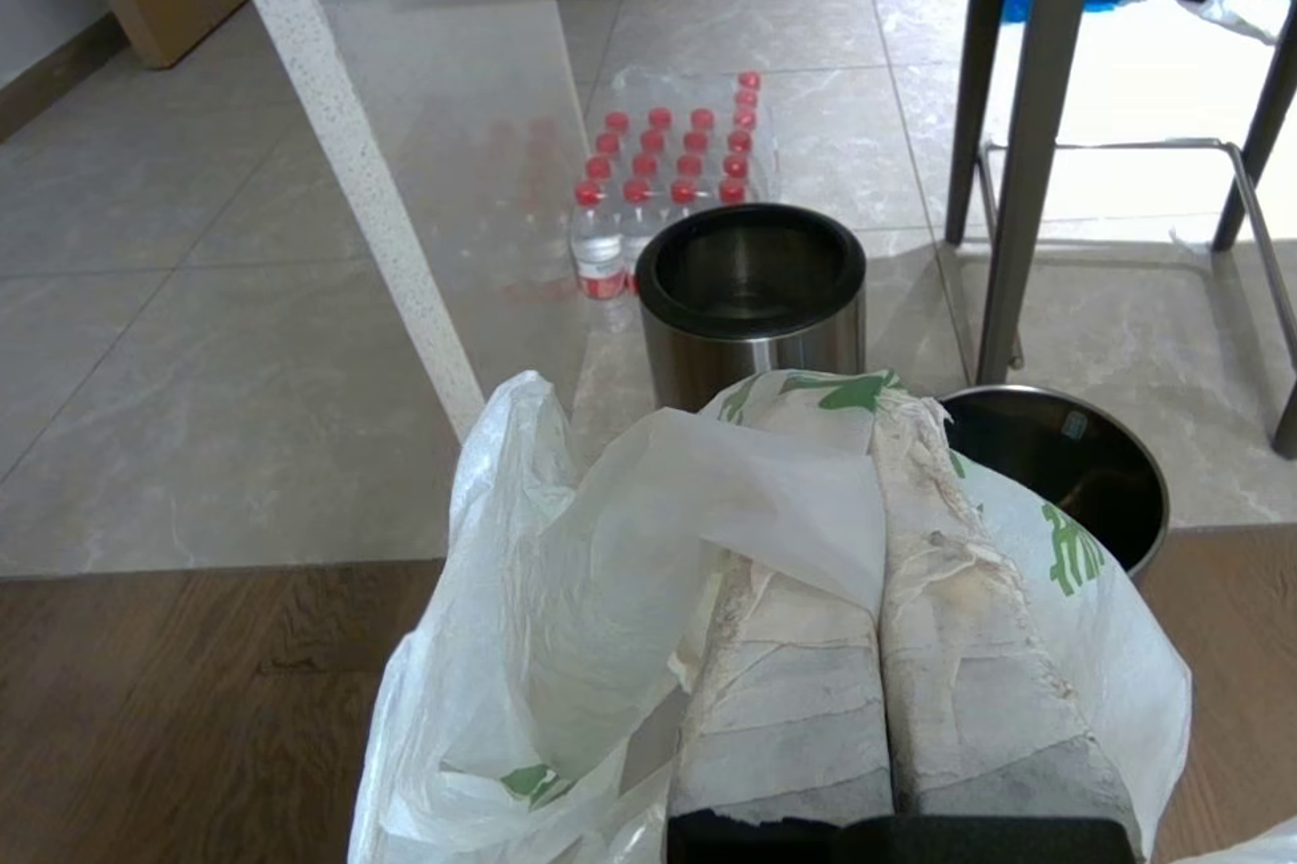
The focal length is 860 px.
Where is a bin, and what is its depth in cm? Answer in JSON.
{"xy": [751, 273], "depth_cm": 82.9}
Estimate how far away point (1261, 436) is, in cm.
100.8
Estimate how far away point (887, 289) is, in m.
1.241
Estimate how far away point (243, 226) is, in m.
1.459
